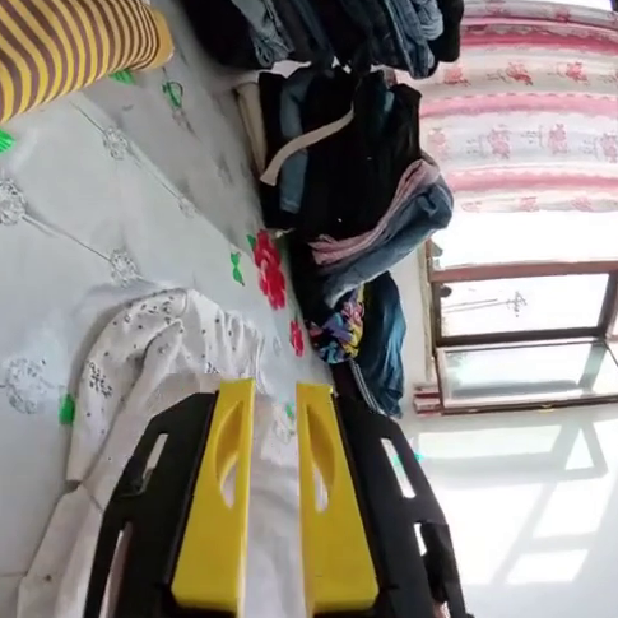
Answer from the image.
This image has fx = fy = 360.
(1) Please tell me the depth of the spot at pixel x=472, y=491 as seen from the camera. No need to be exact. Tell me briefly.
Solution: The spot at pixel x=472, y=491 sits 8 feet from the camera.
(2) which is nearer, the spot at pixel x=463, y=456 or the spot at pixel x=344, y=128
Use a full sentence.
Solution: Comparing the spot at pixel x=463, y=456 with the spot at pixel x=344, y=128, the nearer to the camera is the spot at pixel x=344, y=128.
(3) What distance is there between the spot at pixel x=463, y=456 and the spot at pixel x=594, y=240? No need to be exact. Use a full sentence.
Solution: Going straight from the spot at pixel x=463, y=456 to the spot at pixel x=594, y=240 covers 7 feet.
